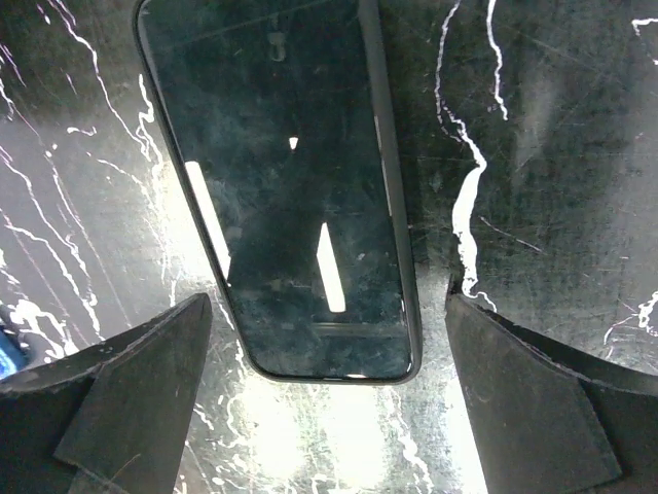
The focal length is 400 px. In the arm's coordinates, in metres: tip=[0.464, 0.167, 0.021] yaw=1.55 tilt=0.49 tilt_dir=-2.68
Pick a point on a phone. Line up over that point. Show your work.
Phone: at (270, 92)
Where the gripper would land: (332, 294)
Error right in the picture ~ -0.018 m
Error up in the picture ~ 0.074 m
Picture right, in the arm's axes = (cos(yaw), sin(yaw)) = (cos(1.55), sin(1.55)) = (0.021, 1.000)
Picture up, in the arm's axes = (-sin(yaw), cos(yaw)) = (-1.000, 0.021)
Move = error right * picture right + error up * picture up = -0.018 * (0.021, 1.000) + 0.074 * (-1.000, 0.021) = (-0.074, -0.016) m
New position = tip + move = (0.464, 0.167) + (-0.074, -0.016) = (0.390, 0.151) m
Distance to move = sqrt((-0.074)**2 + (-0.016)**2) = 0.076 m
Lined up before moving (within 0.02 m)? 0.076 >= 0.02, so no
